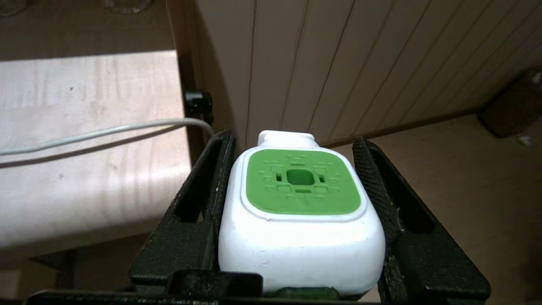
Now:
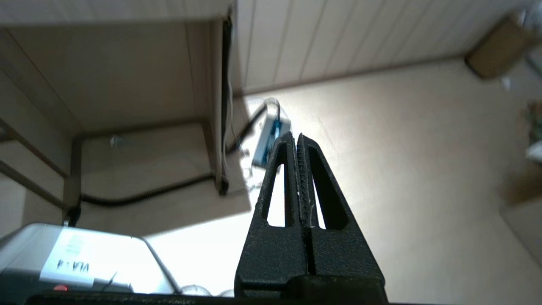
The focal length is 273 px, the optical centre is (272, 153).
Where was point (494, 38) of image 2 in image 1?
[508, 98]
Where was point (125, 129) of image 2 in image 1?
hidden
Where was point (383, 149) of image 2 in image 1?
hidden
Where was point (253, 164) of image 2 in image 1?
hidden
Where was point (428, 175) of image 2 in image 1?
hidden
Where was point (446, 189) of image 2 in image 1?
hidden
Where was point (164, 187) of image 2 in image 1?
hidden
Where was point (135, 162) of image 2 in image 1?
[133, 253]
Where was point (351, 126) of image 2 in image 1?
hidden
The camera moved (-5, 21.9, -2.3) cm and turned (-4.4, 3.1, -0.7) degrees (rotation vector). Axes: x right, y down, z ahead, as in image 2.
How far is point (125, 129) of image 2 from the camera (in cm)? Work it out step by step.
Match in image 1: hidden, so can't triangulate
Depth by eye ≈ 92.0 cm
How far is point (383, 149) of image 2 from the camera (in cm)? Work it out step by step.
Match in image 1: hidden, so can't triangulate
Depth by eye ≈ 107.9 cm
